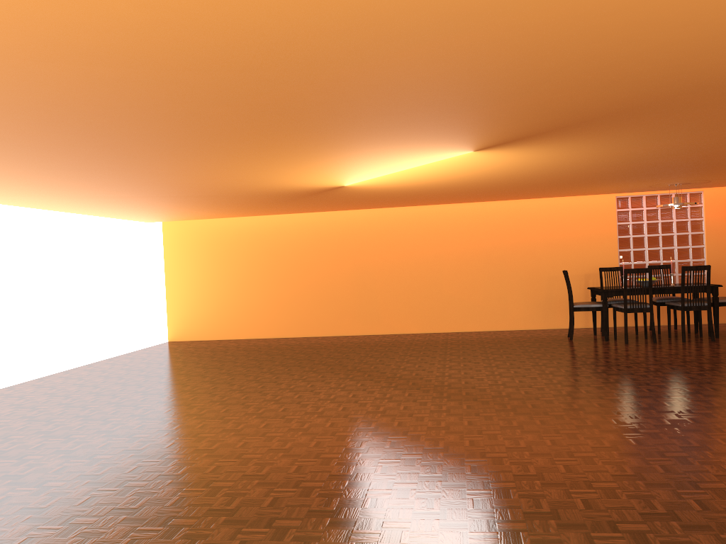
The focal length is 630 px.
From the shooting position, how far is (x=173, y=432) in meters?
3.88

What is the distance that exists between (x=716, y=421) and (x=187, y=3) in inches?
135

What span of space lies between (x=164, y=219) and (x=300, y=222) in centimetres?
183

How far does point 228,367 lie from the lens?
21.1 ft

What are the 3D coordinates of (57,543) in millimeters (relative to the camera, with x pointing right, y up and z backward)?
(-1129, -1005, -2325)

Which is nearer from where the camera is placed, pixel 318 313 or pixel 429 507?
pixel 429 507

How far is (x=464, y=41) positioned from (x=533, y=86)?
0.73 metres

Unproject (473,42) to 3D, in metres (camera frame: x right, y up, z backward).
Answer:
(0.38, 0.78, -2.14)

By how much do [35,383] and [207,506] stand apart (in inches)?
165

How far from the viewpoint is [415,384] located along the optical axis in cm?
504

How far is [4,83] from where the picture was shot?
2340 millimetres

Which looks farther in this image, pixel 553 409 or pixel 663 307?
pixel 663 307

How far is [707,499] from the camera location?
8.01 feet

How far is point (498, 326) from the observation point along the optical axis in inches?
334

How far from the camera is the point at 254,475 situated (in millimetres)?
2989

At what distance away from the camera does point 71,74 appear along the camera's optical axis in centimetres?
227

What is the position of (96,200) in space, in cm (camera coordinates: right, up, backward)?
(-252, 68, -594)

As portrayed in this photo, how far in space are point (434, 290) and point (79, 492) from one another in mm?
6225

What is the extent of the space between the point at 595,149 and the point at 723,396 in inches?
73.2

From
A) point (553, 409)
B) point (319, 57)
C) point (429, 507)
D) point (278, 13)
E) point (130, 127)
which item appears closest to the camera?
point (278, 13)

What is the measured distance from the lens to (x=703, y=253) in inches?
320

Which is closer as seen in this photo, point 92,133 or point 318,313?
point 92,133

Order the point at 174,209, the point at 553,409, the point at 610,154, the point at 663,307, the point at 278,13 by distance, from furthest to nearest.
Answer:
1. the point at 663,307
2. the point at 174,209
3. the point at 610,154
4. the point at 553,409
5. the point at 278,13
